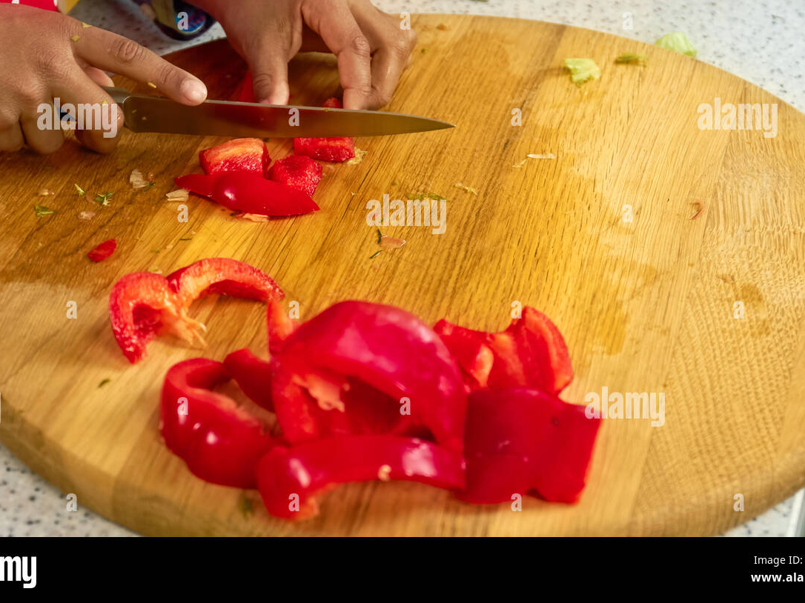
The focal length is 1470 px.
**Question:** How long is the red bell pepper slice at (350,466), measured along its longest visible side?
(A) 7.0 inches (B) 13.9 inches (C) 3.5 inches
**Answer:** C

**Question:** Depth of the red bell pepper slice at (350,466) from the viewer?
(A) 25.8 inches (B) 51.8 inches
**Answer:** A

